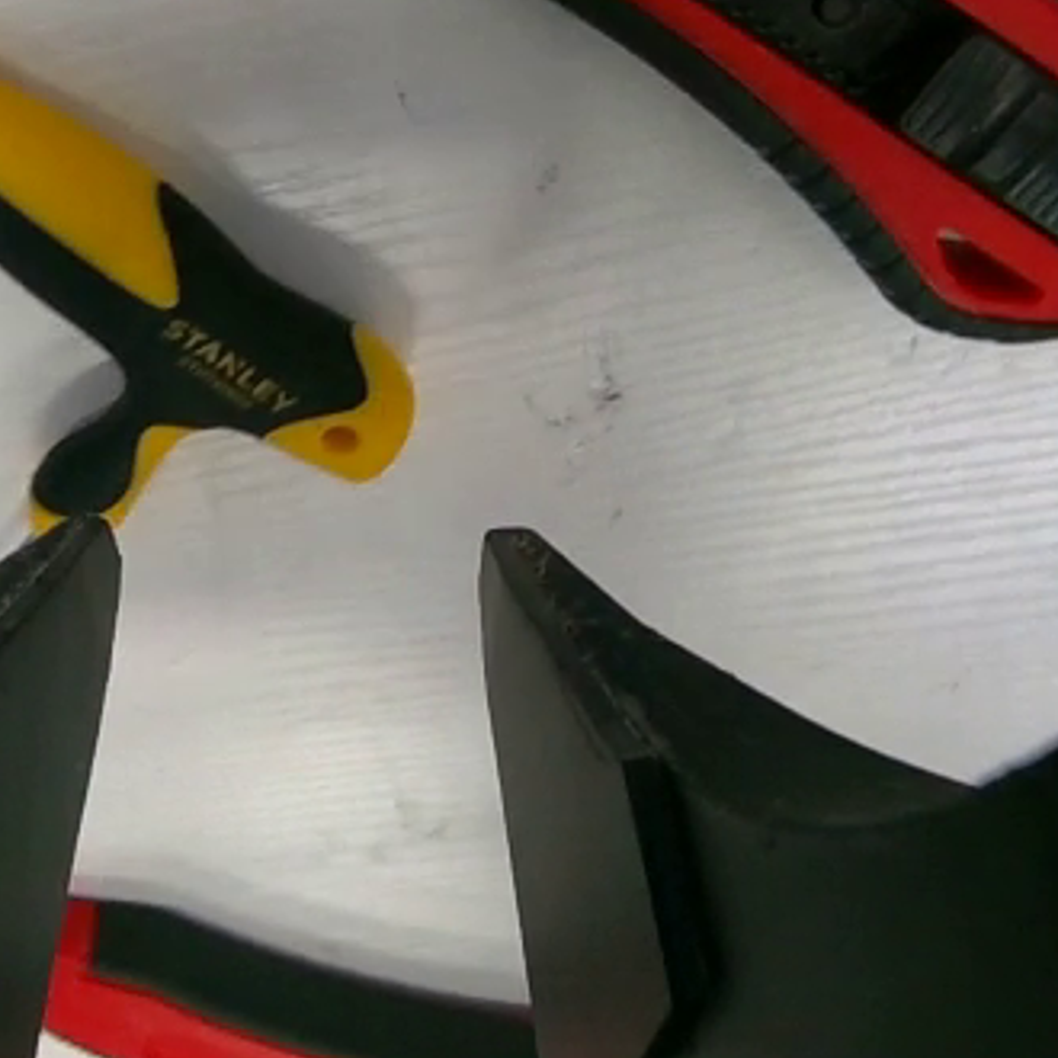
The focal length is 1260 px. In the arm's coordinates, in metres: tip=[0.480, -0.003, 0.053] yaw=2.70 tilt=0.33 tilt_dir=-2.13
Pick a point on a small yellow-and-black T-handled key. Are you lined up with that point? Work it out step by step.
Small yellow-and-black T-handled key: at (216, 341)
Spot straight below the gripper: (296, 461)
Gap right in the image: about -0.010 m
Gap up in the image: about 0.019 m
Image right, in the arm's axes = (cos(yaw), sin(yaw)) = (cos(2.70), sin(2.70)) = (-0.904, 0.427)
Image up, in the arm's axes = (-sin(yaw), cos(yaw)) = (-0.427, -0.904)
Move = gap right * image right + gap up * image up = -0.010 * (-0.904, 0.427) + 0.019 * (-0.427, -0.904) = (0.001, -0.021) m
Goal = tip + move = (0.480, -0.003) + (0.001, -0.021) = (0.481, -0.024) m
Distance to move = sqrt(0.001^2 + (-0.021)^2) = 0.021 m
Lined up (within 0.02 m)? 0.021 >= 0.02, so no
